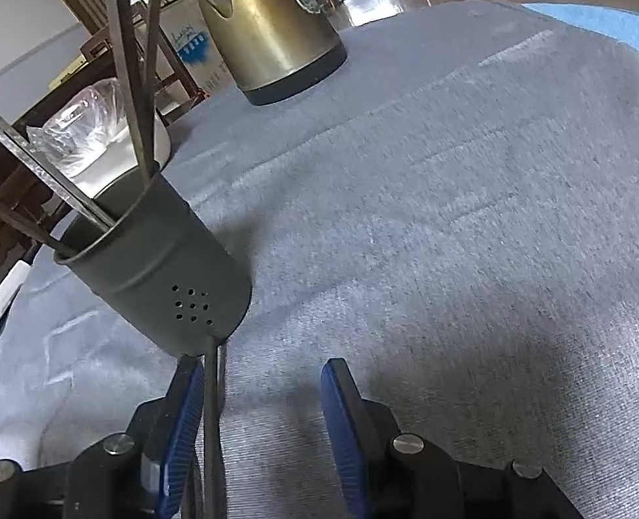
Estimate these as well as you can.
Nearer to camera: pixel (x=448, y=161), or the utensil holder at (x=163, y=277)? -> The utensil holder at (x=163, y=277)
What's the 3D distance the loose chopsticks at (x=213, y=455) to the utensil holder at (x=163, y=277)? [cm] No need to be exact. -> 10 centimeters
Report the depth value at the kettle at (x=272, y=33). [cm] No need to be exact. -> 43 centimeters
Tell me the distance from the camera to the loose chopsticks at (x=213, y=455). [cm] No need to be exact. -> 18 centimeters
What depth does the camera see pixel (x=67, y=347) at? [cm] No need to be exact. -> 32 centimeters
